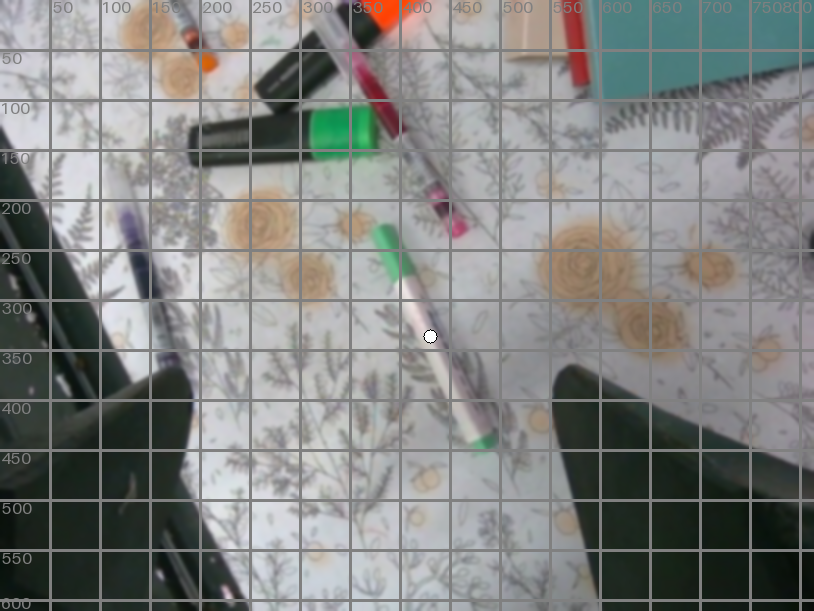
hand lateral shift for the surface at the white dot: Right: 2.8 centimetres.
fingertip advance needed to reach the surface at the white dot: 10.4 centimetres.
